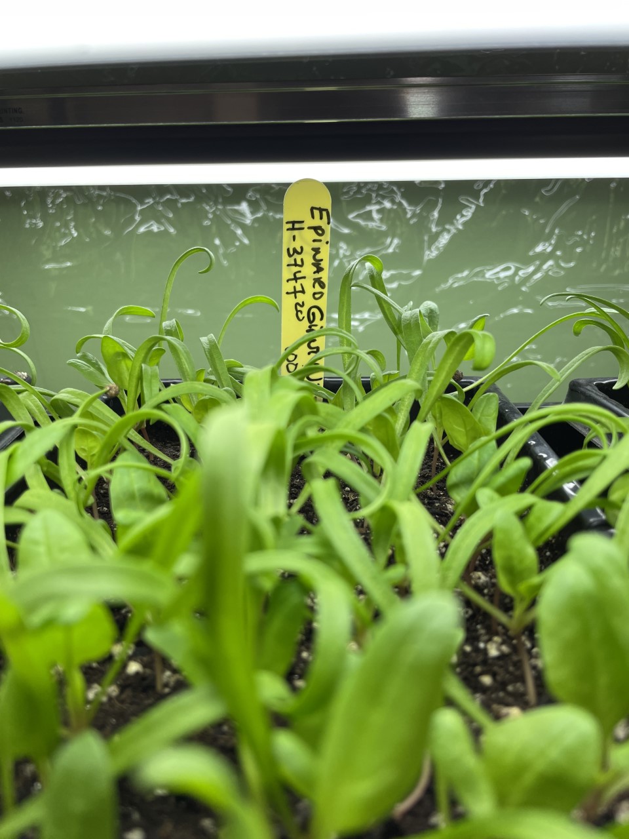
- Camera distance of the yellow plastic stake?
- 31.5cm
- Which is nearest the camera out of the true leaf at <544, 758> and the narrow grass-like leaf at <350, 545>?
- the true leaf
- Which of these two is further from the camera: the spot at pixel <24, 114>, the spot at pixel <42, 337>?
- the spot at pixel <42, 337>
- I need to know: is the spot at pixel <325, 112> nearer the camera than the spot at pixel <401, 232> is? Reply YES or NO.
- YES
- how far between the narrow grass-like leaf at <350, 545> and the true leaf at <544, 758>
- 6.0cm
